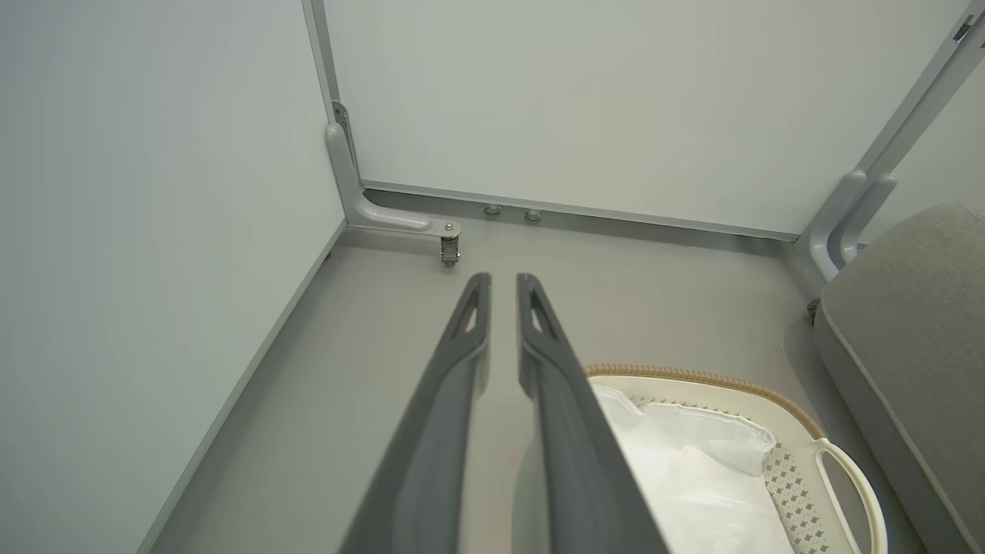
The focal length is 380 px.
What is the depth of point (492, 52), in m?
0.587
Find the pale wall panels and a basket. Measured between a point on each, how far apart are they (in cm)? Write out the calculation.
Pale wall panels: at (539, 99), depth ≈ 62.9 cm
Basket: at (692, 376), depth ≈ 41.2 cm
Gap across the image ≈ 42.5 cm
Depth gap = 62.9 − 41.2 = 21.7 cm
Distance = √(gap across the image² + depth gap²) = √(42.5² + 21.7²) = 47.7 cm
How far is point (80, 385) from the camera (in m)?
0.252
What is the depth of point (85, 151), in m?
0.238
